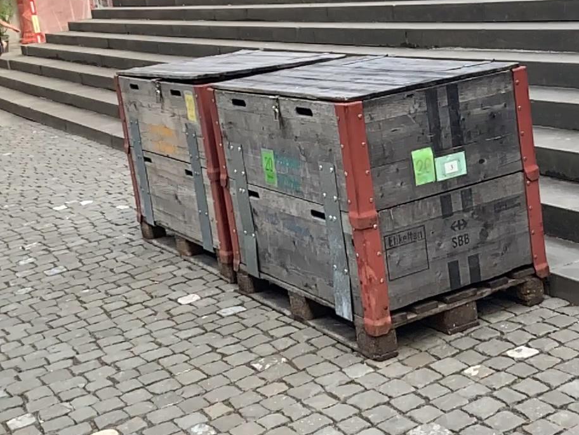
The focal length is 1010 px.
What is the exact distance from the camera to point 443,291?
12.2ft

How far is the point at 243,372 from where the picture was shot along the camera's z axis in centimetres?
365

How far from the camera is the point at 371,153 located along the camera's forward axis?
136 inches

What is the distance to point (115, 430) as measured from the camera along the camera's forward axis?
3.35 meters

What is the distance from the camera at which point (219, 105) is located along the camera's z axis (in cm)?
431

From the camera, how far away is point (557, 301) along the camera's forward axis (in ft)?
12.5

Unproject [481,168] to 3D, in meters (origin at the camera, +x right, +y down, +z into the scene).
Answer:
(0.70, -0.18, 3.67)

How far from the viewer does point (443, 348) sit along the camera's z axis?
358 cm

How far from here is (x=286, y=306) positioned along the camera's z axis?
14.0ft

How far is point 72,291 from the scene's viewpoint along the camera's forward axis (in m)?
4.86

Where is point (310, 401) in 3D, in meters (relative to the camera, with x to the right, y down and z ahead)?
(0.07, 0.59, 3.34)
